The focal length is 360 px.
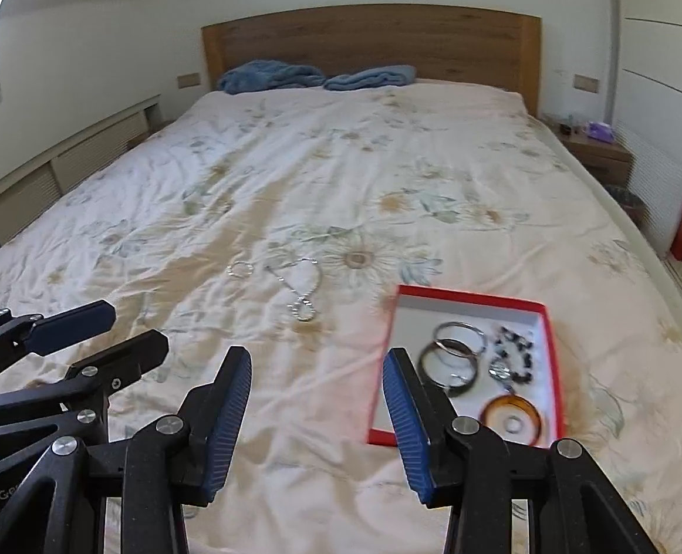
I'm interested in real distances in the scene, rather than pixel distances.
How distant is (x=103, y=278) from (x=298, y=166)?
537mm

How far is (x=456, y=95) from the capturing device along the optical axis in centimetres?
133.3

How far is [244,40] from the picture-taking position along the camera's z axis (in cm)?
166.2

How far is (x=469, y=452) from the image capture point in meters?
0.07

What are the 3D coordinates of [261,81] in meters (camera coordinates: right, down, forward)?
(-0.351, -0.887, 1.442)

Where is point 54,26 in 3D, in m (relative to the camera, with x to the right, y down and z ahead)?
(-1.397, -1.236, 1.020)

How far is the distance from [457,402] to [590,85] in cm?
210.0

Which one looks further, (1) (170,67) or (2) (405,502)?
(1) (170,67)

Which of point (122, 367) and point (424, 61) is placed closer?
point (122, 367)

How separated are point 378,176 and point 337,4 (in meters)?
1.38

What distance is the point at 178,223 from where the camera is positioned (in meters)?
0.70

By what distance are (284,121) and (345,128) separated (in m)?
0.26

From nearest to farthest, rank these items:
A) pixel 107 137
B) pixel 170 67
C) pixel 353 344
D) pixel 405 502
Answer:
pixel 405 502
pixel 353 344
pixel 107 137
pixel 170 67

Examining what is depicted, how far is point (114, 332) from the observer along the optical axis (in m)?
0.45

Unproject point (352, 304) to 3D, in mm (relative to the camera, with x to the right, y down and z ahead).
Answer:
(16, 38, 501)

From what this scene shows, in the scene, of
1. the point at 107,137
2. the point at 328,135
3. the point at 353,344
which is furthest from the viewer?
the point at 107,137

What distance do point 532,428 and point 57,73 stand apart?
2.15m

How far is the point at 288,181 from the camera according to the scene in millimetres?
807

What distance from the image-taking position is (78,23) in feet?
3.82

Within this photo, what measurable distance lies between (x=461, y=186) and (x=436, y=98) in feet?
2.54

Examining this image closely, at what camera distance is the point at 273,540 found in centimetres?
25.7

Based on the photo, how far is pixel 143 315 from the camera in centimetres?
49.0

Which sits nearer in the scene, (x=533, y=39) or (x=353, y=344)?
(x=353, y=344)
